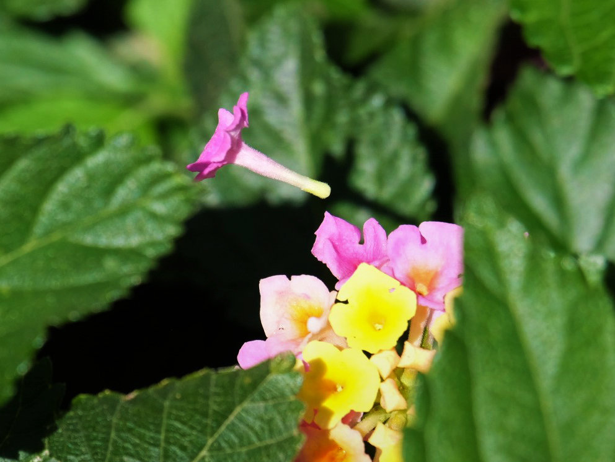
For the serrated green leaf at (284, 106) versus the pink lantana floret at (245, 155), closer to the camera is the pink lantana floret.
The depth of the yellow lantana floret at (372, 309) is 9 cm.
